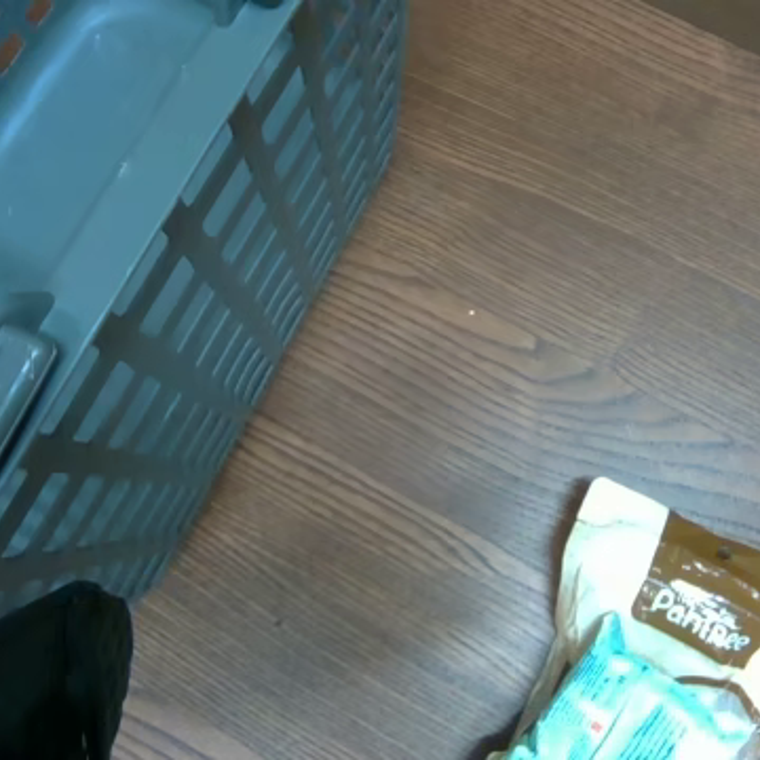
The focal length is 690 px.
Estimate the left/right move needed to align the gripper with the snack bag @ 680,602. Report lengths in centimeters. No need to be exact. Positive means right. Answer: 12
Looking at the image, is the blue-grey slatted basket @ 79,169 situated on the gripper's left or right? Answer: left
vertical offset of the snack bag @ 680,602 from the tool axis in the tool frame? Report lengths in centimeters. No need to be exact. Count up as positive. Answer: -18
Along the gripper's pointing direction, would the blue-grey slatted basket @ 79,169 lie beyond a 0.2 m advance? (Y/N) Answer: Y
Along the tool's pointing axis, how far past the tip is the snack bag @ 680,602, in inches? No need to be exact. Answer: 8
